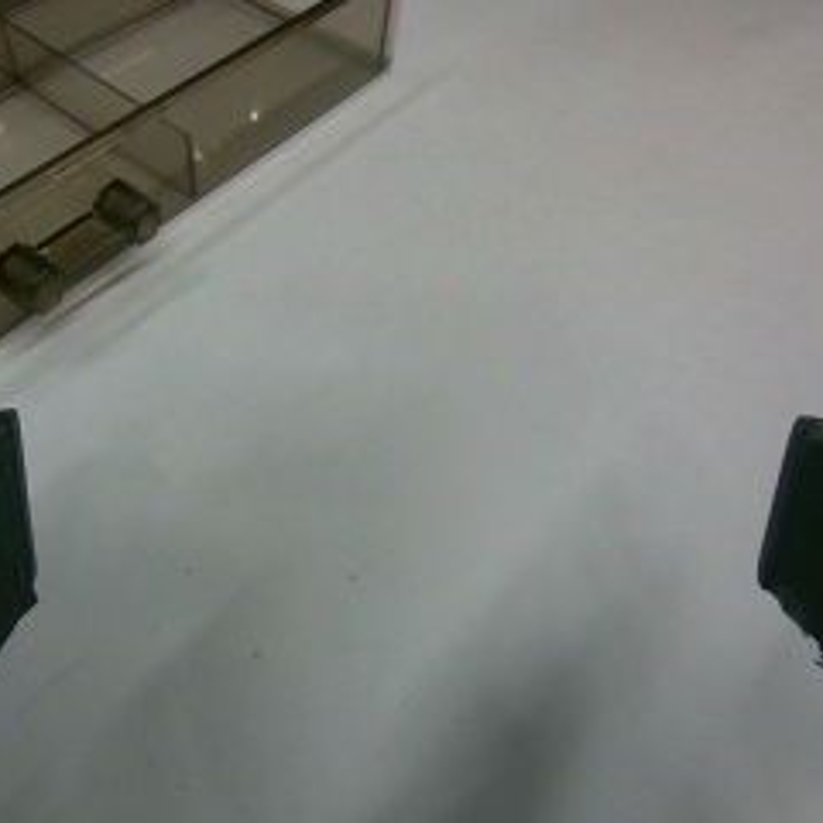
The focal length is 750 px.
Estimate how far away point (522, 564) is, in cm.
13.0
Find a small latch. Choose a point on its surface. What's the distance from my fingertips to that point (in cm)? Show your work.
Where the fingertips would meet: at (393, 454), depth ≈ 11.2 cm
Small latch: at (39, 269), depth ≈ 13.9 cm
Forward = object depth − fingertip depth = 13.9 − 11.2 = 2.7 cm
Right of the fingertips ≈ -6.4 cm
Down from the fingertips ≈ -3.3 cm
Distance = √(forward² + right² + down²) = √(2.7² + (-6.4)² + (-3.3)²) = 7.7 cm
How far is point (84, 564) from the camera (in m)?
0.125
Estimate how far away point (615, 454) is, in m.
0.143
